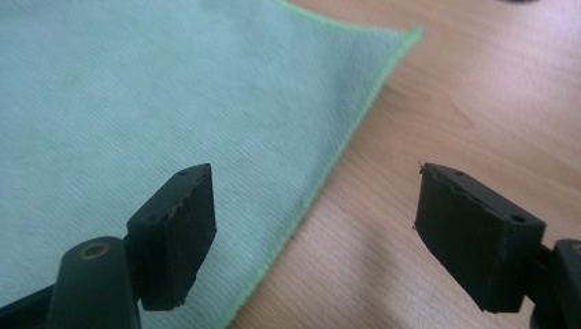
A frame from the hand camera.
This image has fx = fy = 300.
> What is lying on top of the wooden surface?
A pale green cloth
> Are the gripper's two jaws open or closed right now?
The two jaws are open, with a wide gap between them.
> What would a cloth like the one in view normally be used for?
Wiping or cleaning surfaces
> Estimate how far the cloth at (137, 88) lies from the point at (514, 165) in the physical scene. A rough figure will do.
Best guess: 199 millimetres.
